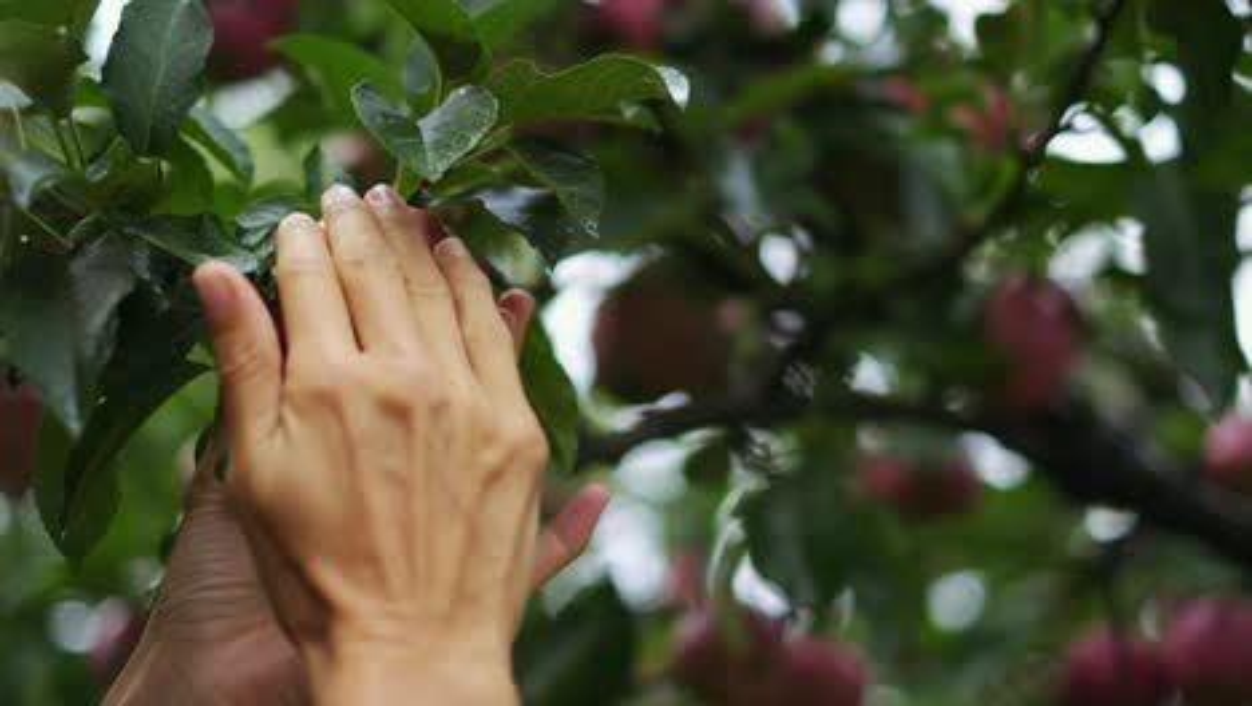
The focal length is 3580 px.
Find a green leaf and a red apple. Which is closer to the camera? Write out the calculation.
Green leaf: pixel (124, 415), depth ~ 120.3 cm
Red apple: pixel (662, 338), depth ~ 189.1 cm
Depths: 120.3 < 189.1
Answer: green leaf
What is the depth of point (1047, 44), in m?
1.62
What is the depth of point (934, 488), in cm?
212.6
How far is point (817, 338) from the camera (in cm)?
176.4
